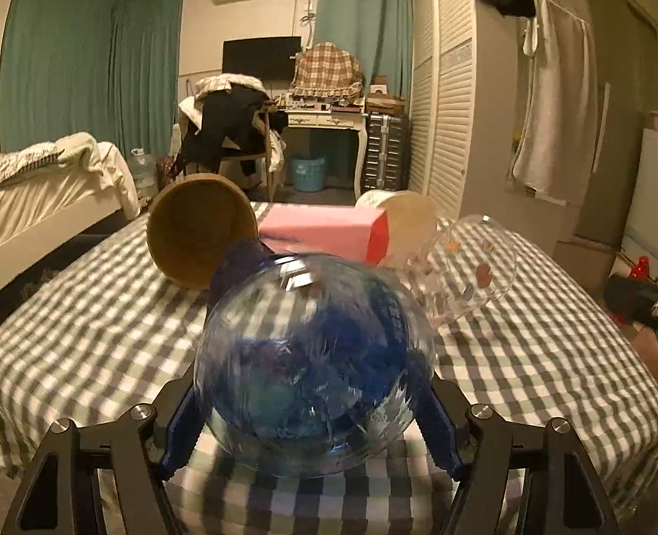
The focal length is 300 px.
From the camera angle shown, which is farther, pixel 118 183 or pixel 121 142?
pixel 121 142

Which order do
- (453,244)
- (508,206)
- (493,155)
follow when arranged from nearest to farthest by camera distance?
(453,244) → (493,155) → (508,206)

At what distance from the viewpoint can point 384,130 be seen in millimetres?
2078

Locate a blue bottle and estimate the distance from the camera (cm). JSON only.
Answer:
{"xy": [316, 354], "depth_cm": 8.3}

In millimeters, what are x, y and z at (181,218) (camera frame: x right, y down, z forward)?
(-128, -43, 239)

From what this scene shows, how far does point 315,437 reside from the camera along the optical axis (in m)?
0.078

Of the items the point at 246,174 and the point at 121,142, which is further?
the point at 121,142

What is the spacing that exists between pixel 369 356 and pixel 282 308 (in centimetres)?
3.0

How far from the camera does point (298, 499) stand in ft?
0.306

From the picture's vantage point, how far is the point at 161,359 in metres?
0.149

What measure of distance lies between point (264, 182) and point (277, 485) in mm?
2586

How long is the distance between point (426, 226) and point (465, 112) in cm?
129.3

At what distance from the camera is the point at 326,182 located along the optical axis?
2.668 m

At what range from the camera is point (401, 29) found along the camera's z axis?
6.502 feet

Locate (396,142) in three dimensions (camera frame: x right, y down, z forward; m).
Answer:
(0.522, -0.952, 2.123)

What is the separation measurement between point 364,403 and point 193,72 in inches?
129.17

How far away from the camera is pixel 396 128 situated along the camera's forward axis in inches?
81.69

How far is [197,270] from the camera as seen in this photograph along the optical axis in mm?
236
